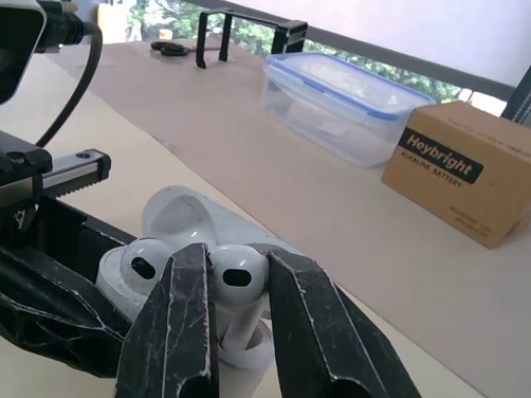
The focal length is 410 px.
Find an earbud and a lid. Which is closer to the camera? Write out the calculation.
Earbud: pixel (144, 257), depth ≈ 10.7 cm
Lid: pixel (384, 98), depth ≈ 47.6 cm
Compare the depths: 10.7 < 47.6
Closer: earbud
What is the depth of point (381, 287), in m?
0.320
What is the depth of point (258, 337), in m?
0.108
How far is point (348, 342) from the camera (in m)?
0.065
